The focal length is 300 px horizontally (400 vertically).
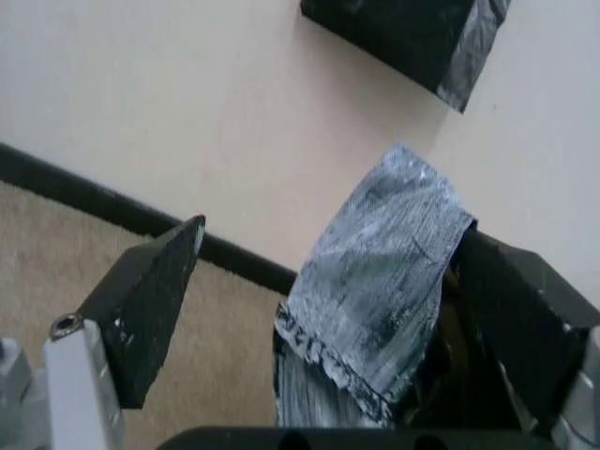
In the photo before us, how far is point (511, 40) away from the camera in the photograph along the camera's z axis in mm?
494

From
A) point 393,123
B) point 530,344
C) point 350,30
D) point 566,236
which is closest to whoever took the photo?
point 530,344

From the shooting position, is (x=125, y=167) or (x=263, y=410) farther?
(x=125, y=167)

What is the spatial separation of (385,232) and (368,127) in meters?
0.455

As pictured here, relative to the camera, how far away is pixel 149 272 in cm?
8.7

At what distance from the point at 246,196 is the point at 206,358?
22.9cm

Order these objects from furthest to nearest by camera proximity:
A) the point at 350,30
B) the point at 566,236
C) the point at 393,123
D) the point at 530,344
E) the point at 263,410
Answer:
the point at 566,236 > the point at 393,123 > the point at 263,410 > the point at 350,30 > the point at 530,344

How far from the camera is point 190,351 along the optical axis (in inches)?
19.47

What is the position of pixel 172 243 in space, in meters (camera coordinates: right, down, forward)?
(-0.043, 0.004, 0.102)

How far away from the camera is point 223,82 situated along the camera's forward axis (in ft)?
1.637

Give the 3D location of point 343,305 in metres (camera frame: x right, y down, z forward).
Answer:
(0.017, 0.023, 0.119)

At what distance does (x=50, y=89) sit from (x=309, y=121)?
424 mm

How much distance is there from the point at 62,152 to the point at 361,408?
623 mm

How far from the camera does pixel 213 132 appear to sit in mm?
531

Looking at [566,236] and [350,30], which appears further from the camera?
[566,236]

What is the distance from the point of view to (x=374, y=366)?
0.366 feet

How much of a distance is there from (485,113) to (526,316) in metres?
0.556

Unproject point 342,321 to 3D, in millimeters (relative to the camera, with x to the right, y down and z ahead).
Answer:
(17, 28, 119)

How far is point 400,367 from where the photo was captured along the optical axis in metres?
0.109

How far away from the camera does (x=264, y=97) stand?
0.512 meters

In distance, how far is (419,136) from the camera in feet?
1.822

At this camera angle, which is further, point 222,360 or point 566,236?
point 566,236

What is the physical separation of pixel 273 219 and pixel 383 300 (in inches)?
19.80
